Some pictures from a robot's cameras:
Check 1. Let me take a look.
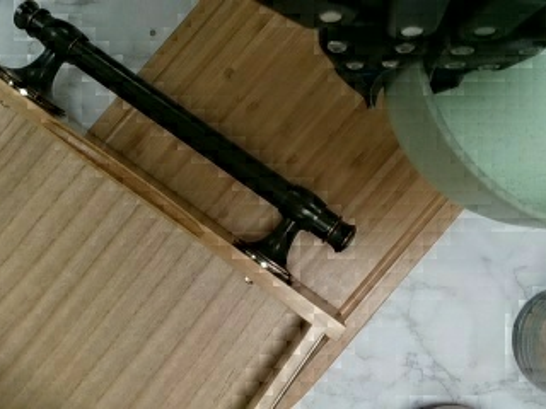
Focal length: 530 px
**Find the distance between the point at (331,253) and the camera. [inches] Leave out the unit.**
17.6

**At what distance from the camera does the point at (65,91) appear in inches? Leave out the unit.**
18.6

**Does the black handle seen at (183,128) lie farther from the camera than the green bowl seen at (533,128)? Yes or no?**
yes

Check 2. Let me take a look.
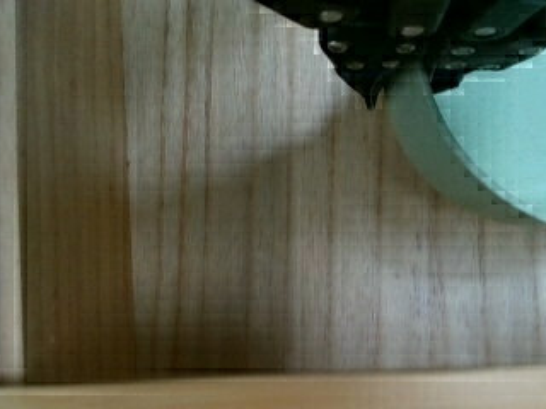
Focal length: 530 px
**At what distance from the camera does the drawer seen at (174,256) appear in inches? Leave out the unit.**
9.2

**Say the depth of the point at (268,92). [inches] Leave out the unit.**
9.3

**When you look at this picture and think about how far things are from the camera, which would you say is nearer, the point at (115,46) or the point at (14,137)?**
point at (14,137)

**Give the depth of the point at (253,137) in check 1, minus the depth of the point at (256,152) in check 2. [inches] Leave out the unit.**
8.9

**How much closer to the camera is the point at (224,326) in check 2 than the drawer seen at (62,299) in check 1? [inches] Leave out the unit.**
8.9

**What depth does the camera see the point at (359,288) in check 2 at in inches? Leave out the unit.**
8.8

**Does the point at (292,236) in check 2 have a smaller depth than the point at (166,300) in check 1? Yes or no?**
yes

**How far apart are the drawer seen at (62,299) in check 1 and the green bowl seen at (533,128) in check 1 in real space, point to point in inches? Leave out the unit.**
15.7

